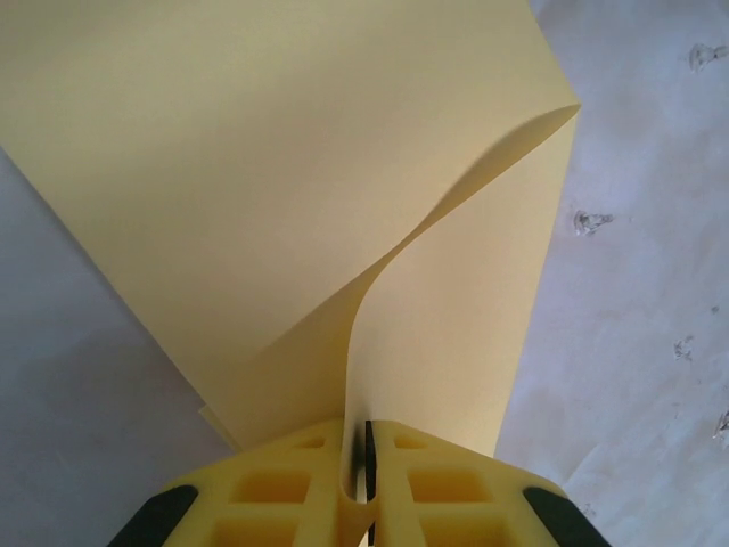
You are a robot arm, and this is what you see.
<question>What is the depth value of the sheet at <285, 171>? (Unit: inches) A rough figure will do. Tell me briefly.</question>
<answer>Looks like 3 inches.</answer>
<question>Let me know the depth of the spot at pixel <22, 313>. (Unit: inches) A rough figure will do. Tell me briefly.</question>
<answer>I'd say 3 inches.</answer>
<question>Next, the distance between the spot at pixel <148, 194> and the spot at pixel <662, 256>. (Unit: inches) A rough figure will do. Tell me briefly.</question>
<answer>It comes to 5 inches.</answer>
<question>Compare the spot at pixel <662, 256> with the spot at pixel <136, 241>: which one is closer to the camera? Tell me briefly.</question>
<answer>the spot at pixel <136, 241></answer>
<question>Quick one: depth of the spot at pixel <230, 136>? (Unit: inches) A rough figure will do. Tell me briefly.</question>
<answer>The spot at pixel <230, 136> sits about 3 inches away.</answer>
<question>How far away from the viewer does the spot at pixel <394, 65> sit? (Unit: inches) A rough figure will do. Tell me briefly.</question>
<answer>3 inches or so.</answer>
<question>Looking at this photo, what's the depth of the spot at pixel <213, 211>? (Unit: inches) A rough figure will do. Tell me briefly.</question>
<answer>3 inches or so.</answer>
